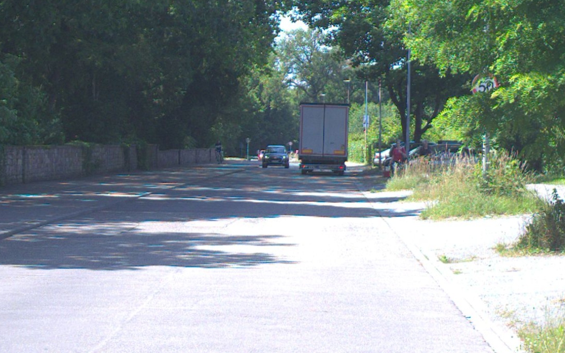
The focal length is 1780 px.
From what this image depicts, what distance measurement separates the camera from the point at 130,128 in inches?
3134

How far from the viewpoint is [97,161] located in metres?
70.9

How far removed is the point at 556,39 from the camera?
2232cm

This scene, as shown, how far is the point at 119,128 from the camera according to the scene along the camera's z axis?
79.6 meters

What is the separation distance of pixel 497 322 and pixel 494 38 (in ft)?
31.5

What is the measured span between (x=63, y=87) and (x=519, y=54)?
4613 centimetres

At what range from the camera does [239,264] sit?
921 inches

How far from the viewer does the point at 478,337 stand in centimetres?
1470

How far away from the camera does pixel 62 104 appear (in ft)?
225

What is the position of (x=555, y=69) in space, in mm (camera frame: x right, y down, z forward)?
(3550, -1375, 23012)

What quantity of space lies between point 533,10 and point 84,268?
6.49 metres

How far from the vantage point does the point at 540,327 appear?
15.3m

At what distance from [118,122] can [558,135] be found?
55.5m

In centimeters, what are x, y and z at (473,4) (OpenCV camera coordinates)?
(249, -223, 2321)

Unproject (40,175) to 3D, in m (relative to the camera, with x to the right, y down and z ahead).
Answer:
(-7.74, -0.01, 57.05)

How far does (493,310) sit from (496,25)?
25.3ft

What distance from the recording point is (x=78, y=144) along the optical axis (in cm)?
6610
